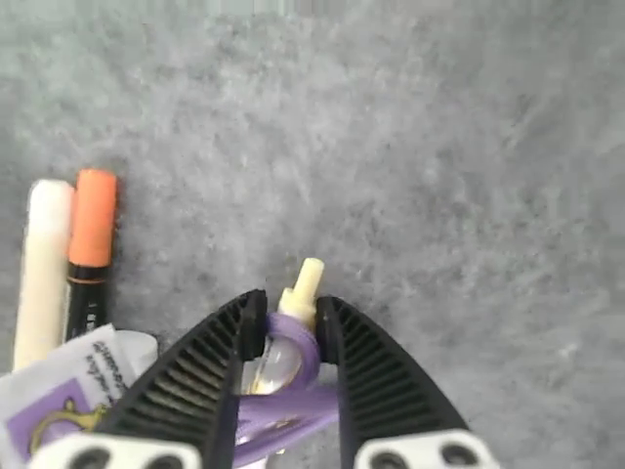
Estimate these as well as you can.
**Checking: how far is pixel (311, 431) from my camera right now, in inches? A rough figure will do. Digits only.**
5

**camera to pixel (80, 115) longer than camera to pixel (238, 356)?**
yes

**Next, the distance between pixel (213, 428) and pixel (233, 262). I need it in inches. A rough figure will do. Digits only.**
2

**How far off is pixel (233, 262) from whoever took this picture, in inches? A rough figure will do. Digits only.**
5

**So how far away from us is pixel (213, 428) in this picture, in inches? A rough figure will do. Digits only.**
3

**Give me the range from the camera to pixel (145, 71). I need it in inches. A rough figure will do. Digits only.**
5

